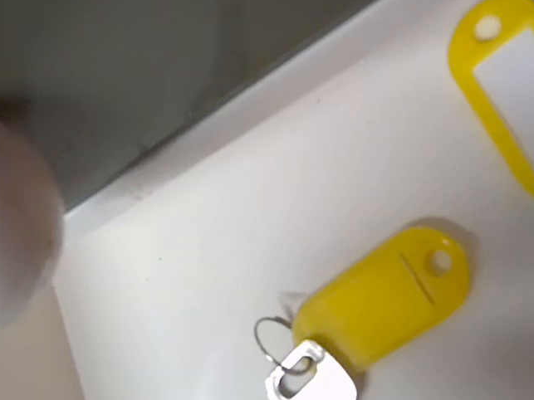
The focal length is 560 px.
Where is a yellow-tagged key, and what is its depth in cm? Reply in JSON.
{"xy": [393, 295], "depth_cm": 14.0}
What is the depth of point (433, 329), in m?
0.136
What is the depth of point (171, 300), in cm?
17.9
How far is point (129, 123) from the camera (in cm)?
8.7
